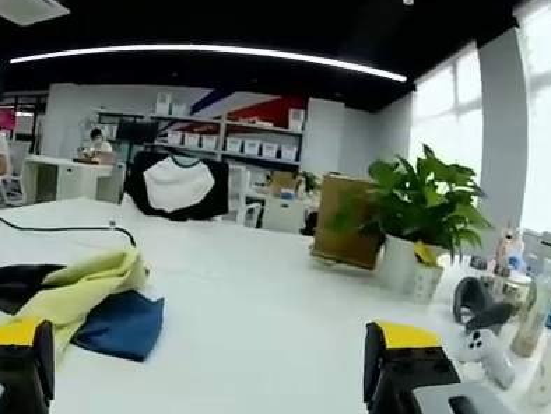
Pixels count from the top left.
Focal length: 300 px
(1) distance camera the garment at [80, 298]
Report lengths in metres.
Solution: 0.283
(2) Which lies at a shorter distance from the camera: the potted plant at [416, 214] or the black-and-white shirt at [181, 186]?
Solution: potted plant
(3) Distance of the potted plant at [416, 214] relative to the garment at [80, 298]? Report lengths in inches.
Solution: 26.7
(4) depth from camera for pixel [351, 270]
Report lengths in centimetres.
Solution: 82.1
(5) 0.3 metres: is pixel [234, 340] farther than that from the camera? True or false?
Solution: True.
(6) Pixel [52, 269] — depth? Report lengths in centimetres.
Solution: 33.7
